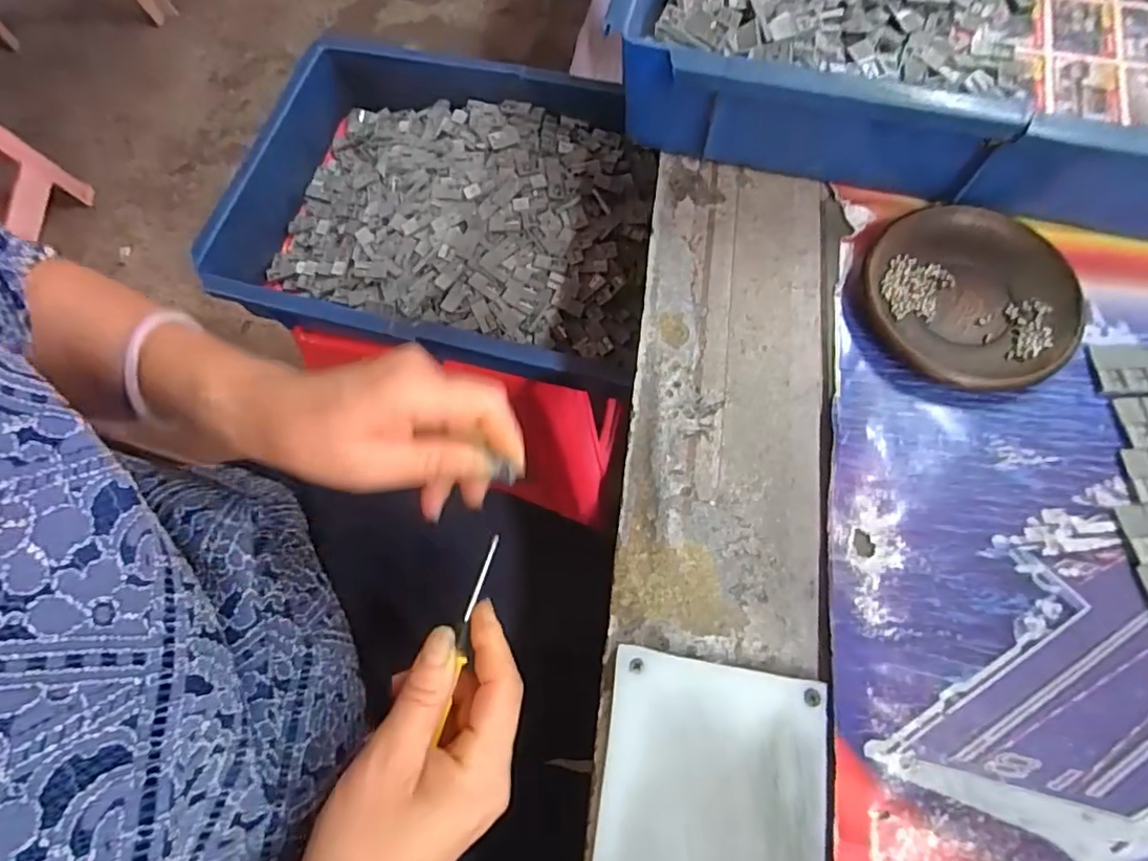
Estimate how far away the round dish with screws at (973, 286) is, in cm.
33.0
